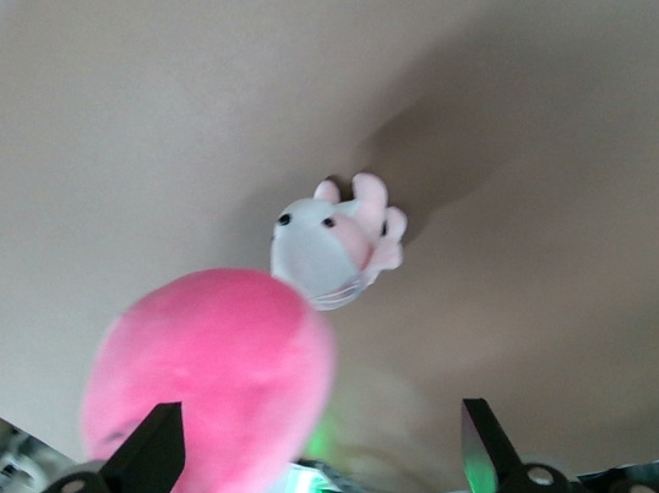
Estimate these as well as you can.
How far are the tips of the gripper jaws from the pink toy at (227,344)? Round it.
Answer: 10cm
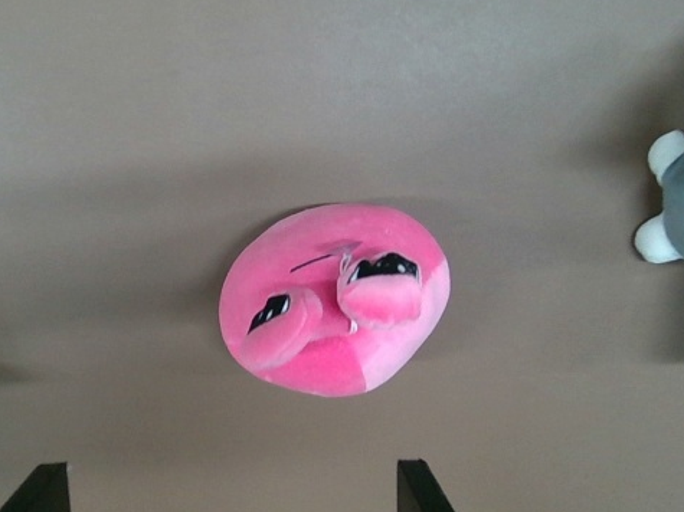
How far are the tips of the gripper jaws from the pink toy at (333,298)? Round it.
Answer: 22cm
